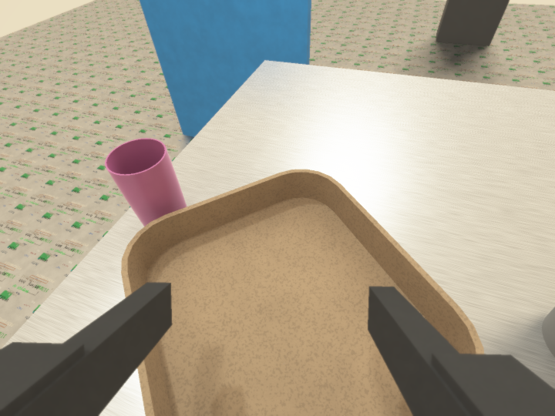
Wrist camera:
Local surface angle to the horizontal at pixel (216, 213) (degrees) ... 90
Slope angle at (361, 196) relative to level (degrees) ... 0
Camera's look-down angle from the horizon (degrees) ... 48
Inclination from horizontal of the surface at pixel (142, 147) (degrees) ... 90
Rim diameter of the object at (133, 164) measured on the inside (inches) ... 2
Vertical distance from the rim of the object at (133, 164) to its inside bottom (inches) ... 3
